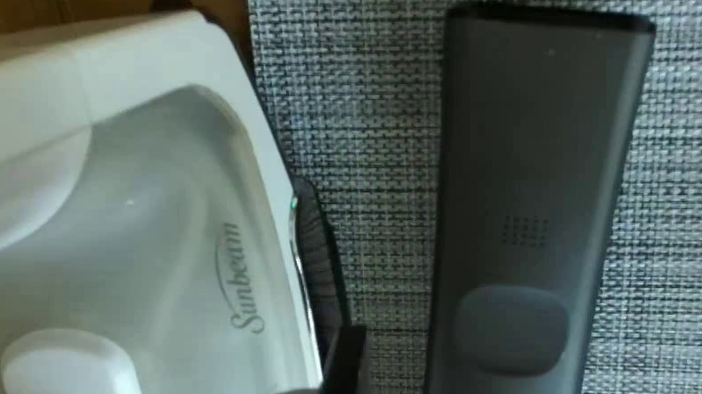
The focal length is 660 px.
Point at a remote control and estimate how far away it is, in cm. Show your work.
Location: (527, 180)
Endpoints: (435, 242), (602, 259)
Apparent size = sqrt((602 - 435)^2 + (259 - 242)^2) = 168 px
Real size ≈ 4.5 cm
Depth = focal length * real size / apparent size = 660 * 4.5 / 168 = 17.7 cm
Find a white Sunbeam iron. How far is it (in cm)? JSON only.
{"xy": [224, 205], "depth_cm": 16.5}
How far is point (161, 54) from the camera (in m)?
0.142
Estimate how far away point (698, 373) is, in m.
0.209
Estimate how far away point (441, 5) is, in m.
0.185
